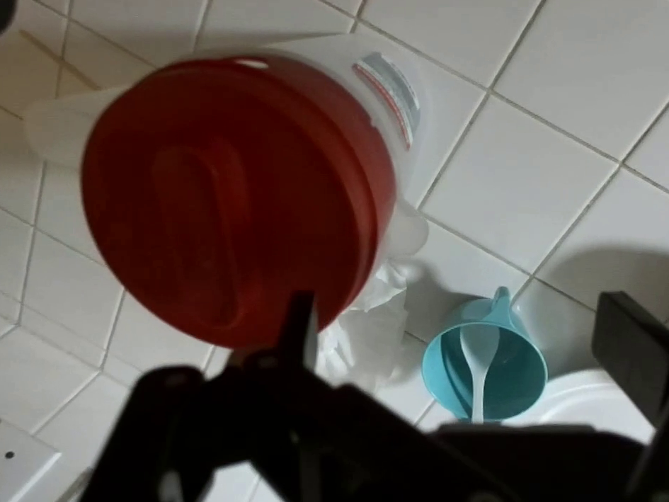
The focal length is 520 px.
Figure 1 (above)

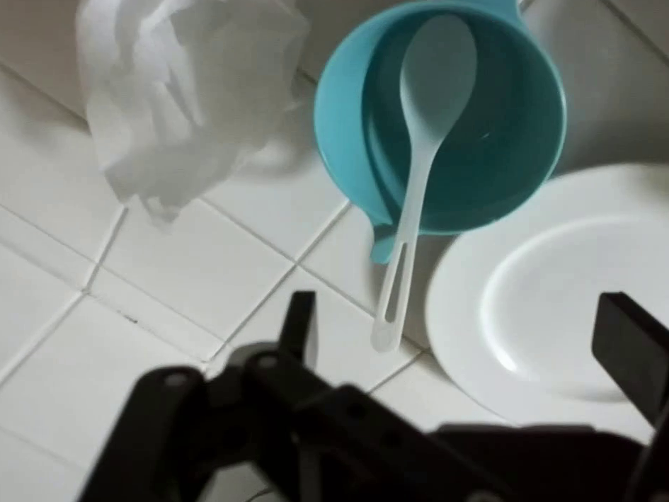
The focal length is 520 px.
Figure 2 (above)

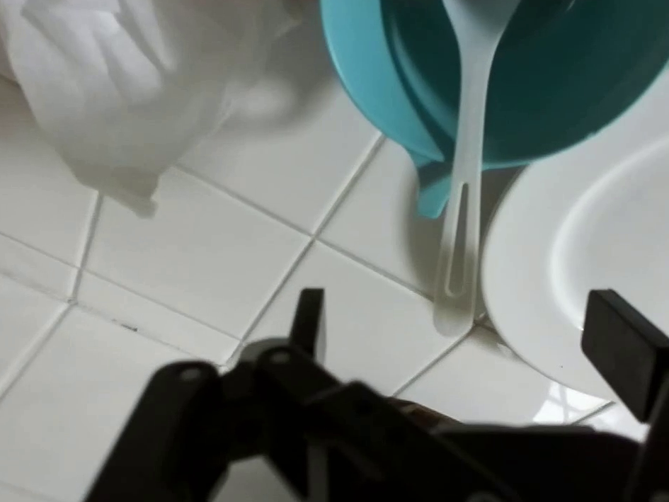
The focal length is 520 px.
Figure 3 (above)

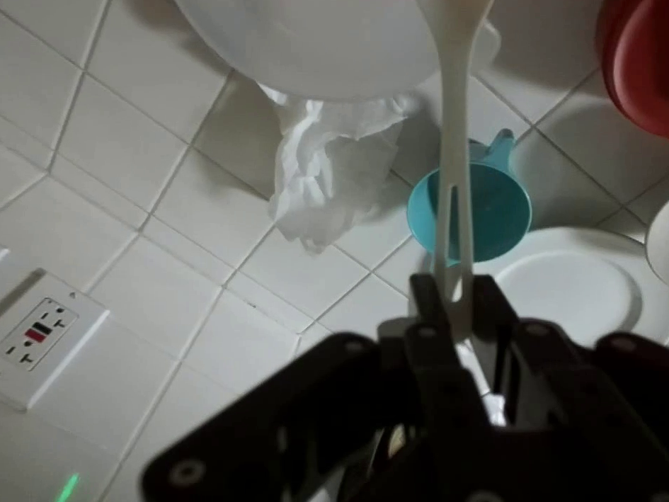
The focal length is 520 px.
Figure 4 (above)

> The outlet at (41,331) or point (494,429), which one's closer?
Point (494,429) is in front.
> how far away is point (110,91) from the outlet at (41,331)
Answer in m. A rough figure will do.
Close to 0.23 m.
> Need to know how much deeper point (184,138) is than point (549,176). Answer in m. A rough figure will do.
My estimate is 0.07 m.
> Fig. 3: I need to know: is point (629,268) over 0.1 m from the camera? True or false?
True
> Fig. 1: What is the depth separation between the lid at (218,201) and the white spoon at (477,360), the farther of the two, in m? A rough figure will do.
Something like 0.26 m.
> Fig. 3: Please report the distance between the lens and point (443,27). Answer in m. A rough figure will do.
About 0.19 m from the camera.
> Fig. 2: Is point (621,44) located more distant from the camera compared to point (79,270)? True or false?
False
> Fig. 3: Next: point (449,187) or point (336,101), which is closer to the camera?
Going with point (449,187).
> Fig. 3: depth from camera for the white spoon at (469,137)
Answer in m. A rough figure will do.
The camera is 0.16 m from the white spoon at (469,137).
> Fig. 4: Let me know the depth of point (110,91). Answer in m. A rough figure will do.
0.50 m, roughly.
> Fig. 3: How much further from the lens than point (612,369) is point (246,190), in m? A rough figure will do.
0.13 m, approximately.
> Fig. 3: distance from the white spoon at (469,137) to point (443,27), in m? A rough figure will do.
My estimate is 0.05 m.
